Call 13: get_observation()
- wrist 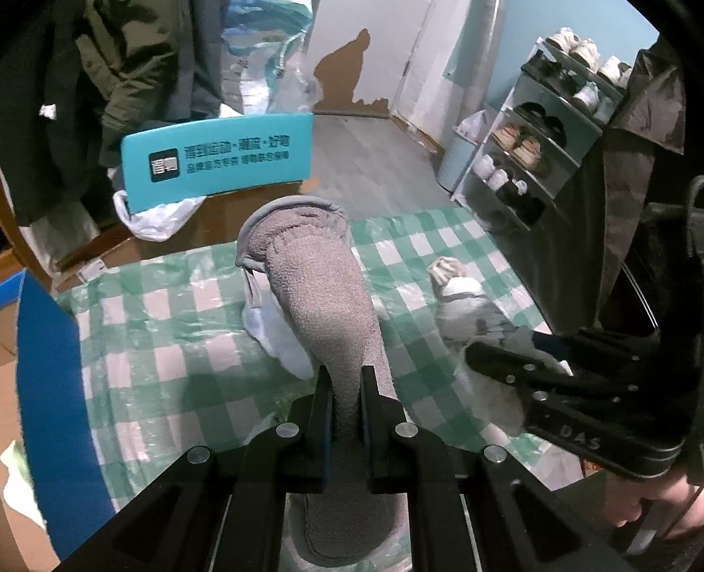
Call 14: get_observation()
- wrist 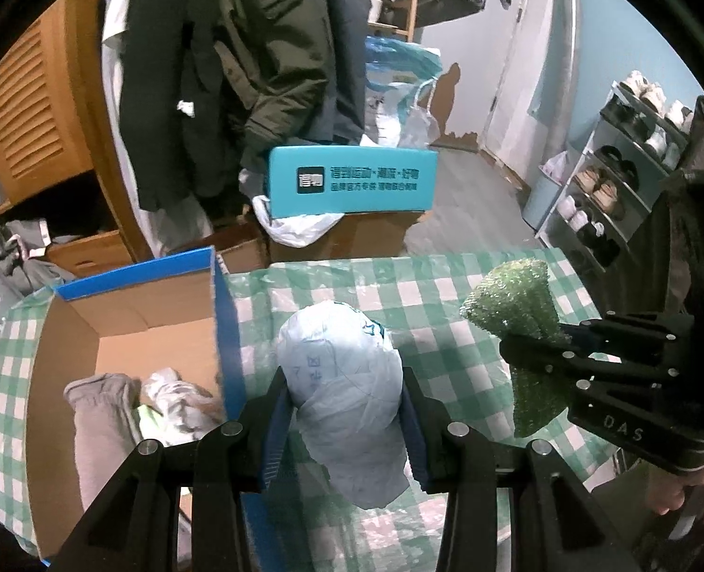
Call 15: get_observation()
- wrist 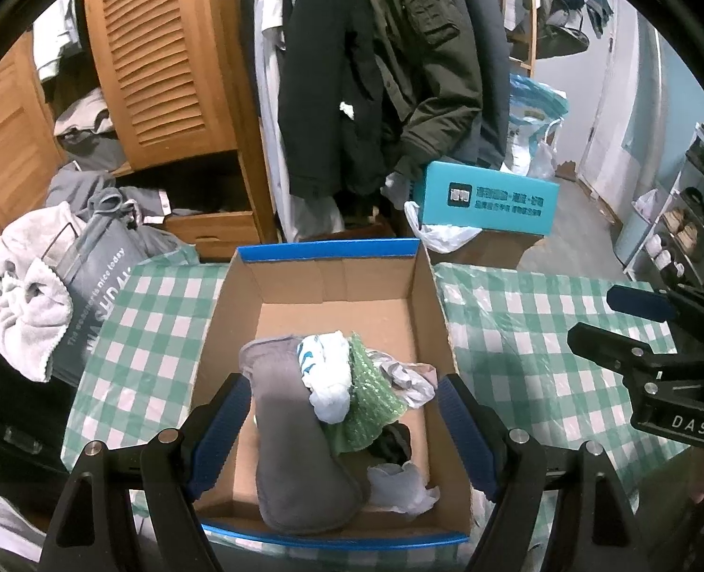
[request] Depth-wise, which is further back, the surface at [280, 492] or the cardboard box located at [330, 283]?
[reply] cardboard box located at [330, 283]
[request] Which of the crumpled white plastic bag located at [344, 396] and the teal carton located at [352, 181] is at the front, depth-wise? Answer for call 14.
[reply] crumpled white plastic bag
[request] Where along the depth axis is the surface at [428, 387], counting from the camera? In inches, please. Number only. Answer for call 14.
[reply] 12.6
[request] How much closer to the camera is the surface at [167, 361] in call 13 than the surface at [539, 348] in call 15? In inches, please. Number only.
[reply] 4.9
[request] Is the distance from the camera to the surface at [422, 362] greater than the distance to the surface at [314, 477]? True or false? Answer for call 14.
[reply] true
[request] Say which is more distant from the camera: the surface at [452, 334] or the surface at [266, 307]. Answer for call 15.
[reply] surface at [266, 307]
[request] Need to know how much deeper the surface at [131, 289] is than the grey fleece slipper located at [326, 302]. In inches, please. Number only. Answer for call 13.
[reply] 4.9
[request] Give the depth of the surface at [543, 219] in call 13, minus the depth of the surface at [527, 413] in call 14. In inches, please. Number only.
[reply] 22.3
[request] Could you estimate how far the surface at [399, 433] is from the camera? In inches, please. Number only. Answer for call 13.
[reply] 2.9
